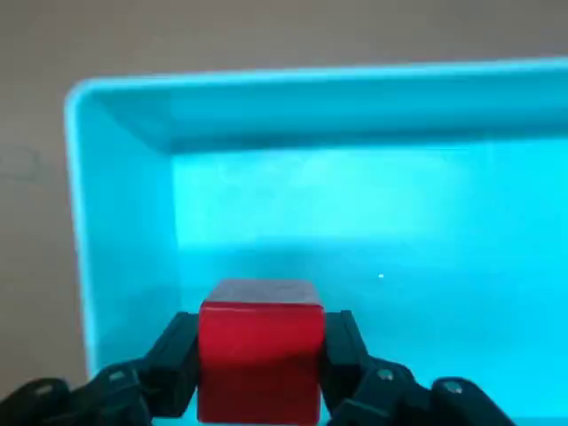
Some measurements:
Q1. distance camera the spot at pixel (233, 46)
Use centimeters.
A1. About 24.2 cm.

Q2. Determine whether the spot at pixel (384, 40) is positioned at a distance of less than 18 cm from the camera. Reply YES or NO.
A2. NO.

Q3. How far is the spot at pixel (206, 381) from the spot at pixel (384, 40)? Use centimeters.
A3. Roughly 24.0 cm.

